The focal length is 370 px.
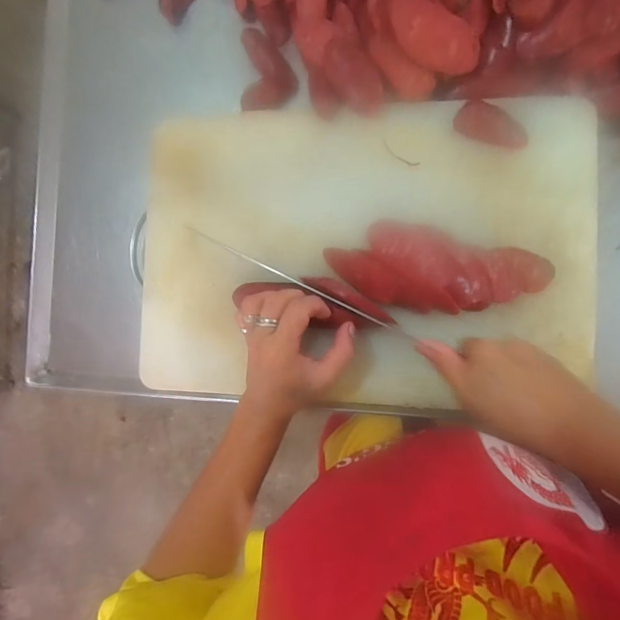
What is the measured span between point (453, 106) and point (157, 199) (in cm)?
31.1

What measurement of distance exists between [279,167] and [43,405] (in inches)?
62.32

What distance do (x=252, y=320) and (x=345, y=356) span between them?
0.086m

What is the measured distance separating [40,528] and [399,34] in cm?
194.0

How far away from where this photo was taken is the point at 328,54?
1.139 ft

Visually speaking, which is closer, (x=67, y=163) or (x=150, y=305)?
(x=150, y=305)

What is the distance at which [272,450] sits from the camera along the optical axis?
33.1cm

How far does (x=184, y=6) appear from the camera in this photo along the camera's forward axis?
0.430 metres

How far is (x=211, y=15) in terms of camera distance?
0.439 m

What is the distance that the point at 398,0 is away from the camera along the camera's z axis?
329 millimetres

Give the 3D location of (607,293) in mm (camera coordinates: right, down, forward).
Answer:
(291, -16, 360)

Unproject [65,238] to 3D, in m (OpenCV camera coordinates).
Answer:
(-0.296, -0.087, 0.446)

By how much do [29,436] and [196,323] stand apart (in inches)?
61.33

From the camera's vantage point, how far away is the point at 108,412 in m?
1.336

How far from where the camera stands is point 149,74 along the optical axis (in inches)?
17.47

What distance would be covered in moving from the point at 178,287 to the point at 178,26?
321mm

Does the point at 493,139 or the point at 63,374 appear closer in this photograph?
the point at 493,139

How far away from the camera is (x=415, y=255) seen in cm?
33.5

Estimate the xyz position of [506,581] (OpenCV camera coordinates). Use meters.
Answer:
(0.093, 0.129, 0.175)

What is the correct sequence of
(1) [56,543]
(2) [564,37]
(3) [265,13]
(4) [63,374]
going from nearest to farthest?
(2) [564,37]
(3) [265,13]
(4) [63,374]
(1) [56,543]

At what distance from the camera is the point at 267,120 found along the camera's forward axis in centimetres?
38.8

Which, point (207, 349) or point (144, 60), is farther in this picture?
point (144, 60)

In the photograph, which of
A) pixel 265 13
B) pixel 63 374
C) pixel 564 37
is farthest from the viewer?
pixel 63 374
